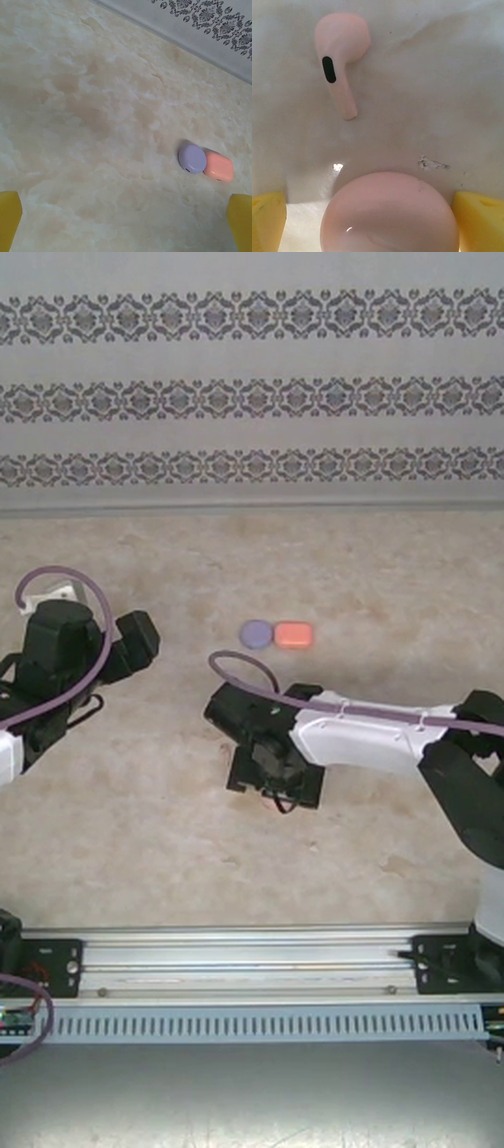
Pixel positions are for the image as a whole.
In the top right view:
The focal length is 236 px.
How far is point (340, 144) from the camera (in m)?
0.088
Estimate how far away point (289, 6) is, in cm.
7.4
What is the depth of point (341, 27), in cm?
6.7
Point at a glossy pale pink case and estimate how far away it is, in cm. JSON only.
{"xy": [389, 215], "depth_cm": 7.5}
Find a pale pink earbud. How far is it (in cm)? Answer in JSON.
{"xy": [339, 52], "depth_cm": 6.5}
